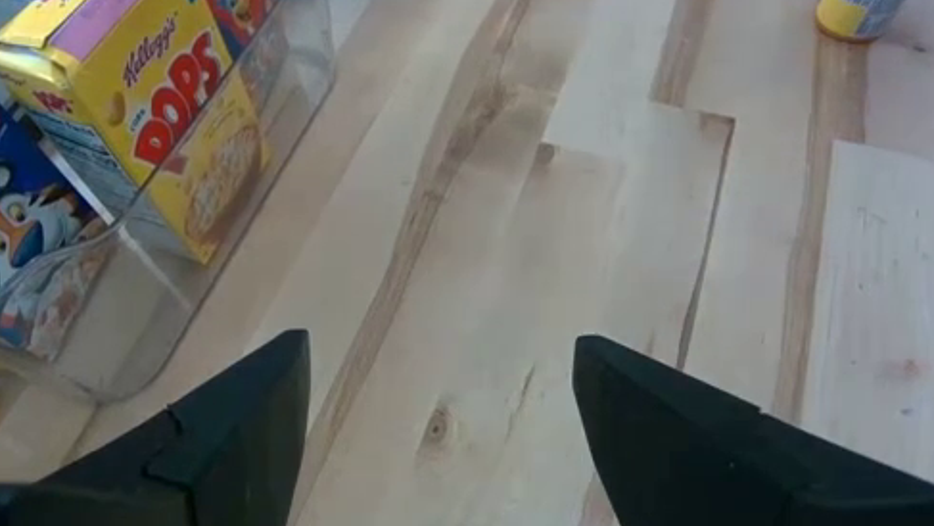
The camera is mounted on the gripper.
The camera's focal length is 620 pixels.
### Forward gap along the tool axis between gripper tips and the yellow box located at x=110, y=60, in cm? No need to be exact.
12cm

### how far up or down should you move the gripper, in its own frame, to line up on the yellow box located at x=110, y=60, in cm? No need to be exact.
up: 4cm

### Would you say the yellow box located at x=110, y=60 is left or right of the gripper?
left

